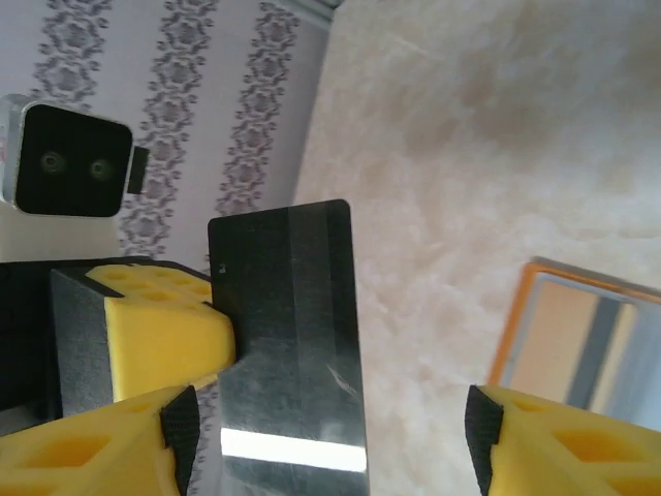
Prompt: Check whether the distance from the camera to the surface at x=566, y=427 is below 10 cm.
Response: Yes

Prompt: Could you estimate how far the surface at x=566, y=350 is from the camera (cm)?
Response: 22.5 cm

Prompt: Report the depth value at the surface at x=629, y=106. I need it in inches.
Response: 8.9 in

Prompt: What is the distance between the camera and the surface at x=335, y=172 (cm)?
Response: 53.8 cm

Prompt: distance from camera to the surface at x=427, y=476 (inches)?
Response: 12.2 in

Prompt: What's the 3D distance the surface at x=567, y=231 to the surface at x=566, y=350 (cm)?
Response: 7.2 cm

